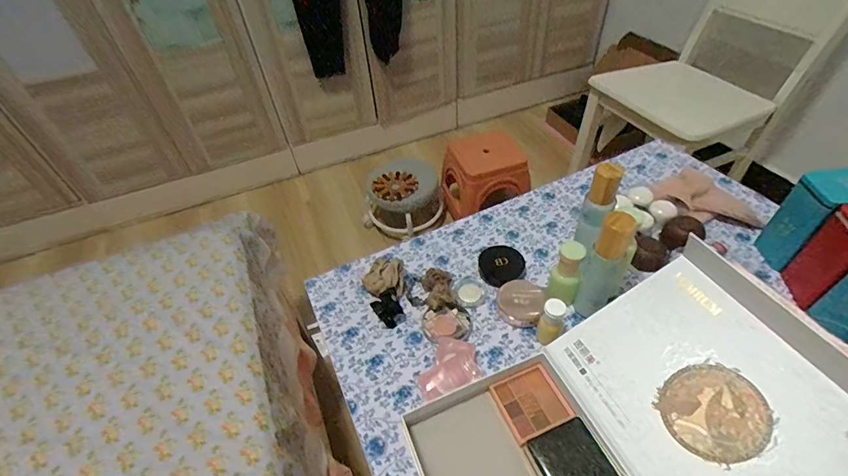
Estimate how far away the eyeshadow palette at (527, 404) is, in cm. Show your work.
Opposite edges: (516, 373), (548, 431)
Actual span ≈ 7.9 cm
Span in the image = √((548 - 516)² + (431 - 373)²) = 66 px
Focal length ≈ 400 px
Depth = focal length × actual span / span in the image = 400 × 7.9 / 66 = 47.9 cm
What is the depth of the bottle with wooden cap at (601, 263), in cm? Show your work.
Opposite edges: (628, 213), (583, 316)
Actual span ≈ 14.5 cm
Span in the image = √((628 - 583)² + (316 - 213)²) = 112 px
Depth = focal length × actual span / span in the image = 400 × 14.5 / 112 = 51.8 cm
